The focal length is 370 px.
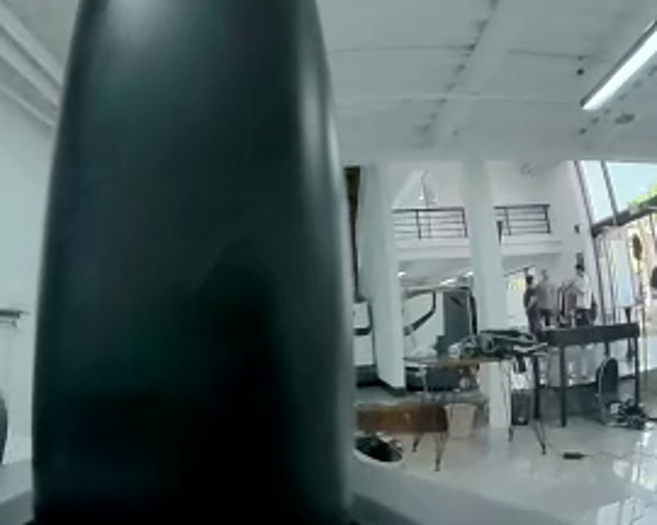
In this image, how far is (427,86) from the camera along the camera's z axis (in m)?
2.963

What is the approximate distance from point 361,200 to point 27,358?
3.699 meters

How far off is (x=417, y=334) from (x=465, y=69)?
2411 mm

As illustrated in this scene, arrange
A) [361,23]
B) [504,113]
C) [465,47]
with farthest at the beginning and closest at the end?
[504,113]
[465,47]
[361,23]

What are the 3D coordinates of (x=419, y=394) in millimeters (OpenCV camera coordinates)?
(893, 1224, 3455)

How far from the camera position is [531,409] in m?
3.352

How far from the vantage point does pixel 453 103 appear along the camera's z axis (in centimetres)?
313.8

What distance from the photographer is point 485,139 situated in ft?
12.287

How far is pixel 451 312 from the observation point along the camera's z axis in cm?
373.9

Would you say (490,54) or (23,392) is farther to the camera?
(490,54)

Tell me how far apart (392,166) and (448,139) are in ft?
2.264

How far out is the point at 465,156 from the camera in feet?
12.122

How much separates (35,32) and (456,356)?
3.518 m

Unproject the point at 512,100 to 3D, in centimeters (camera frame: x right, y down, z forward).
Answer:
(173.1, -142.7, 324.3)

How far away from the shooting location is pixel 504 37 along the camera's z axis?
2.302 meters

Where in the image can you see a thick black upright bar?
[195,193]

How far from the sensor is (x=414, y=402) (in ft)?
10.409
